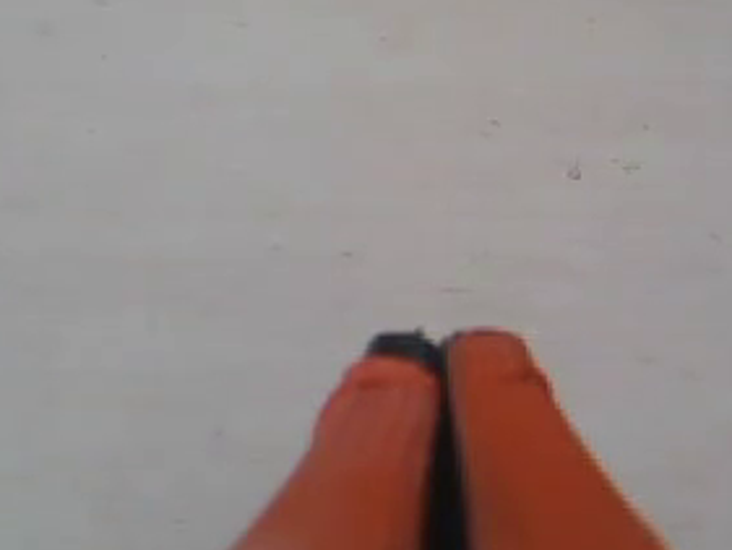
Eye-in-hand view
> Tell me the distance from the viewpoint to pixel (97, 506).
13.1 inches
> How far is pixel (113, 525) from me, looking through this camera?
12.9 inches
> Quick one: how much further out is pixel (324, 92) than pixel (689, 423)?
4.8 inches
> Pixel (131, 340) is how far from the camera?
14.8 inches
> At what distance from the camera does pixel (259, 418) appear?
13.8 inches
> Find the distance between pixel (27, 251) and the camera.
16.0 inches
